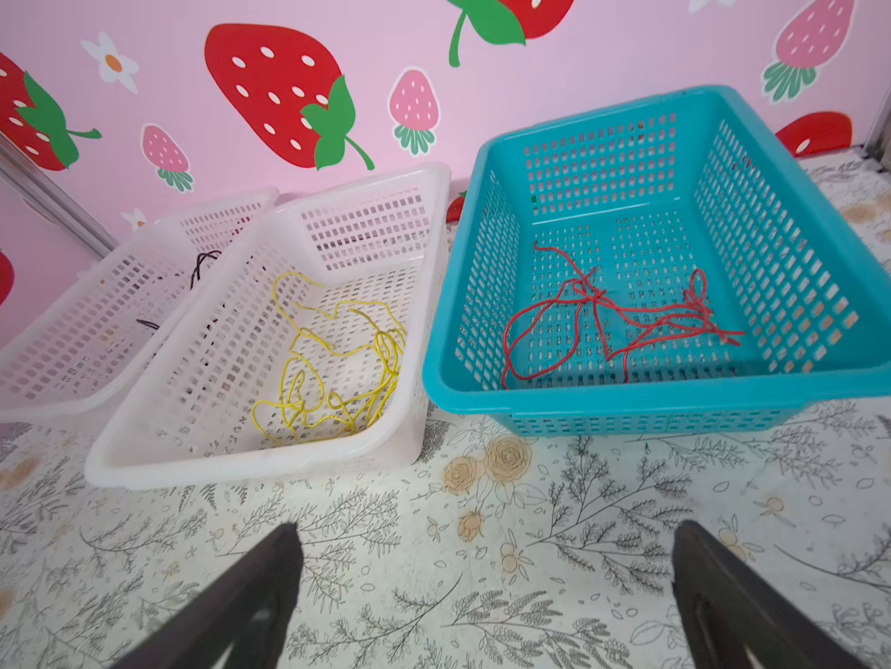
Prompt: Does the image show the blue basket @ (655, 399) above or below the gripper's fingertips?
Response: The blue basket @ (655, 399) appears above the gripper's fingertips in the image.

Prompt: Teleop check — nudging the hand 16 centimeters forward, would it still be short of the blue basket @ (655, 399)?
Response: no

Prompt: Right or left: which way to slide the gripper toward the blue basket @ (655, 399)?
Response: For the blue basket @ (655, 399), it's right.

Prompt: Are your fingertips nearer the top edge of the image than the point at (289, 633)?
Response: Yes.

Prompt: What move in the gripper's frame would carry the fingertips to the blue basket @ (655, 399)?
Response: It's 8.7 centimeters right, 2.8 centimeters down and 9.4 centimeters forward.

